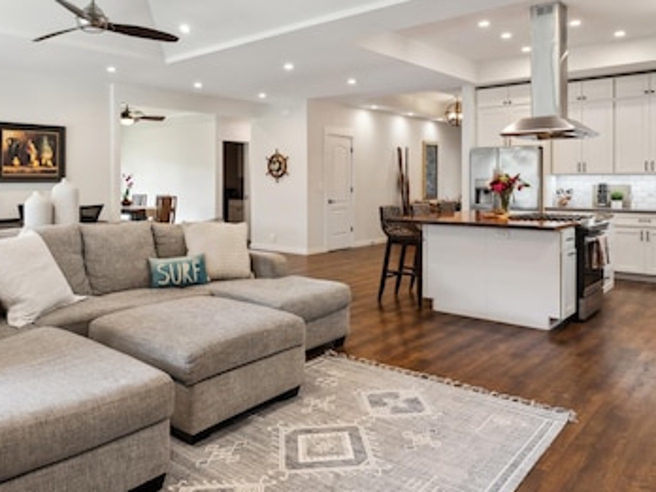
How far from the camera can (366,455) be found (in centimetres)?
260

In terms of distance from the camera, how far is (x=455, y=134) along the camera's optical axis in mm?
13495

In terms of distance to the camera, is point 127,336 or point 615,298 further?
point 615,298

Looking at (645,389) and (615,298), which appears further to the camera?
(615,298)

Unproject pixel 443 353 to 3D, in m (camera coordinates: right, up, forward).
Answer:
(0.80, -0.76, 4.20)

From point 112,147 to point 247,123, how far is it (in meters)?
4.19

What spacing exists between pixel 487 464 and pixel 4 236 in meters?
3.05

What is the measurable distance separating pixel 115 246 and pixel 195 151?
730 centimetres

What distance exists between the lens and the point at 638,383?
3.77m

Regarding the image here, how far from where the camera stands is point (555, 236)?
4.90 meters

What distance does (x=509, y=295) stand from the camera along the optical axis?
5.13 m

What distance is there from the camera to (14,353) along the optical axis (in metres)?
2.25

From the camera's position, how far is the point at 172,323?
2786 mm

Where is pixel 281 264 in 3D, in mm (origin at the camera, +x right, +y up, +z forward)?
(-382, -141, 4308)

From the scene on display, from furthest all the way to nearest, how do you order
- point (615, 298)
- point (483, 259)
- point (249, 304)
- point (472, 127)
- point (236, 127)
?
1. point (236, 127)
2. point (472, 127)
3. point (615, 298)
4. point (483, 259)
5. point (249, 304)

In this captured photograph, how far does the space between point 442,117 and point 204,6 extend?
8047 mm

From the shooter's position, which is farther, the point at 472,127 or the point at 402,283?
the point at 472,127

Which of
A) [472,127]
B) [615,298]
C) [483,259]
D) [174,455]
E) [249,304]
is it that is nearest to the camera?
[174,455]

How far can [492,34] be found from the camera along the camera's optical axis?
257 inches

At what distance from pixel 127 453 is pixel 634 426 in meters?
2.53

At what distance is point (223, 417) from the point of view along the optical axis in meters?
2.67

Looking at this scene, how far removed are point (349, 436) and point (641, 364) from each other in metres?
2.43

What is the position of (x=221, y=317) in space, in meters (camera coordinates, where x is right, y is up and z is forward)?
(-0.58, -0.38, 2.90)
